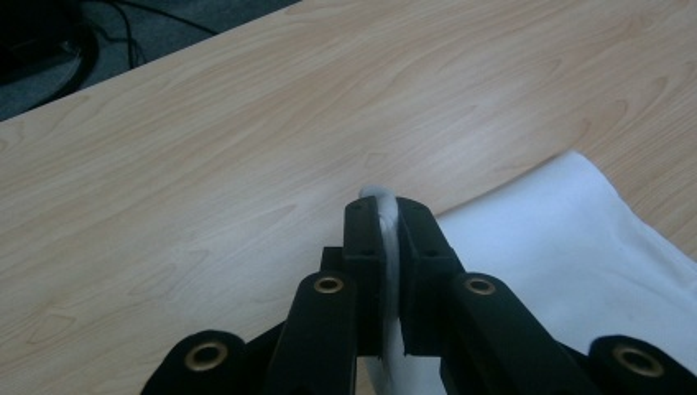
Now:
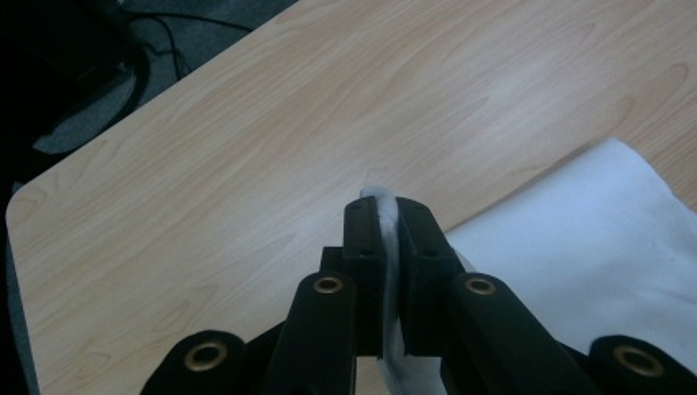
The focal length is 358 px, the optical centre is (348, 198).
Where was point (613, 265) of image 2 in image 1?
[576, 250]
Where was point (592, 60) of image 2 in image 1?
[559, 87]
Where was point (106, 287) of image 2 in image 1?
[75, 246]
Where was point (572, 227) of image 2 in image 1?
[545, 217]
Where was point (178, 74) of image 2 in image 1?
[132, 64]
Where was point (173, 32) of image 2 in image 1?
[131, 21]
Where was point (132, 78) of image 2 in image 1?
[76, 59]
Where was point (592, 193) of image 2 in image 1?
[560, 191]
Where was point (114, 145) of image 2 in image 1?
[98, 102]
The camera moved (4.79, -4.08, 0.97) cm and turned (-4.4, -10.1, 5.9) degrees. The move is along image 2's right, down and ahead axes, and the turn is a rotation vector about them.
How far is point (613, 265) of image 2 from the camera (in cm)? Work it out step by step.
In image 1: (576, 250)
Lens distortion: small
With the camera's turn undone = (576, 250) rotated by (4.4, 10.1, -5.9) degrees = (679, 197)
Shift in y = 197 - 265 = -68 px
Pixels from centre = 197 - 198 = -1 px
Depth = (focal length * move down - pixels from centre * move ahead) / shift = (358 * (-4.08) - (-1) * 0.97) / (-68) = (-1460.64 - (-0.97)) / (-68) = -1459.67 / (-68) = 21.5 cm
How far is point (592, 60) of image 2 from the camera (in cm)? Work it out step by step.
In image 1: (559, 87)
Lens distortion: small
With the camera's turn undone = (559, 87) rotated by (4.4, 10.1, -5.9) degrees = (647, 10)
Shift in x = 647 - 592 = 55 px
Pixels from centre = 647 - 348 = 299 px
Depth = (focal length * move right - pixels from centre * move ahead) / shift = (358 * 4.79 - 299 * 0.97) / 55 = (1714.82 - 290.03) / 55 = 1424.79 / 55 = 25.9 cm
